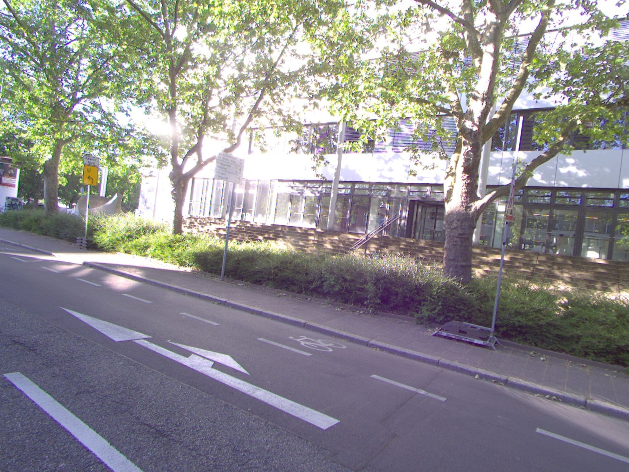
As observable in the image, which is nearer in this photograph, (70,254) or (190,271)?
(190,271)

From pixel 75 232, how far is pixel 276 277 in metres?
11.0

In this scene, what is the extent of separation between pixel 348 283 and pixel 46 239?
51.6 feet

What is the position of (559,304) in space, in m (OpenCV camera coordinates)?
(5.11, 1.38, 7.76)

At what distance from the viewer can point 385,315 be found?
8.59 metres

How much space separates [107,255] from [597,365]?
15.2m

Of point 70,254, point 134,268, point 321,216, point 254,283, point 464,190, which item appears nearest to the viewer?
point 464,190

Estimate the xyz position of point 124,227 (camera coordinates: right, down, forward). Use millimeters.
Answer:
(-7206, -310, 15236)

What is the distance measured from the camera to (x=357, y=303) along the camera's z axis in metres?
9.17

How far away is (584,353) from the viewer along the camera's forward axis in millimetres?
6529

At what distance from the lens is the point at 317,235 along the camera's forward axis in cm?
1988

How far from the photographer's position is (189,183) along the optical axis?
49.8 ft

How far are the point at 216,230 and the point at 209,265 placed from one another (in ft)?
37.1

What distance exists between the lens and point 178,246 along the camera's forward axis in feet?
44.7

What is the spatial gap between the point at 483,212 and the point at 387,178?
1475 cm

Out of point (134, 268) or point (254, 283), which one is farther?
point (134, 268)

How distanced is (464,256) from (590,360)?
296cm

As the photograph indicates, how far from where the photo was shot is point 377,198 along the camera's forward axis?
24363 mm

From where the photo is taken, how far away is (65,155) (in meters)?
21.5

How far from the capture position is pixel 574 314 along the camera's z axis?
7.56 meters

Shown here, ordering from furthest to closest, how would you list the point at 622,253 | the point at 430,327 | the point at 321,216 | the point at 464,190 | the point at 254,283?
the point at 321,216
the point at 622,253
the point at 254,283
the point at 464,190
the point at 430,327

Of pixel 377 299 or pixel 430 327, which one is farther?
pixel 377 299

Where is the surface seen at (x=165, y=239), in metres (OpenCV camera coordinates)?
(-5.14, 0.12, 13.82)
